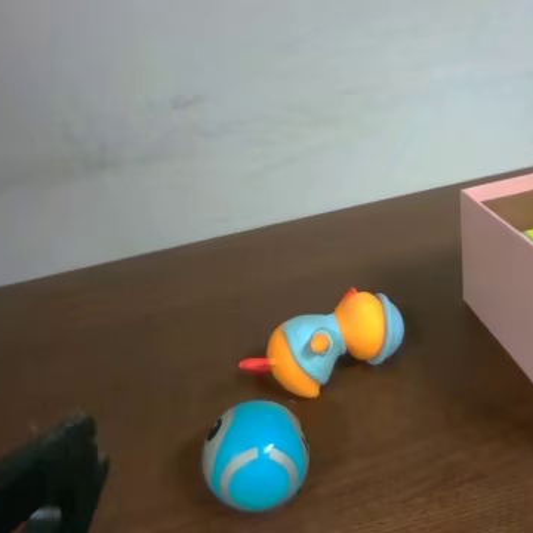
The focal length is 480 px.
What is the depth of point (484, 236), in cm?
34.8
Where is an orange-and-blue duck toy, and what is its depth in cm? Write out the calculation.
Location: (359, 332)
Edges: (273, 373), (395, 310)
Size in the image = √((395 − 273)² + (373 − 310)²) = 137 px
Physical size ≈ 9.9 cm
Depth = focal length × physical size ÷ size in the image = 480 × 9.9 ÷ 137 = 34.7 cm
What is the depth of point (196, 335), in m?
0.442
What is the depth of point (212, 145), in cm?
57.0
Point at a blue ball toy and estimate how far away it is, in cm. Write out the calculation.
Location: (256, 446)
Edges: (203, 456), (307, 456)
Size in the image = 307 − 203 = 104 px
Physical size ≈ 5.6 cm
Depth = focal length × physical size ÷ size in the image = 480 × 5.6 ÷ 104 = 25.8 cm
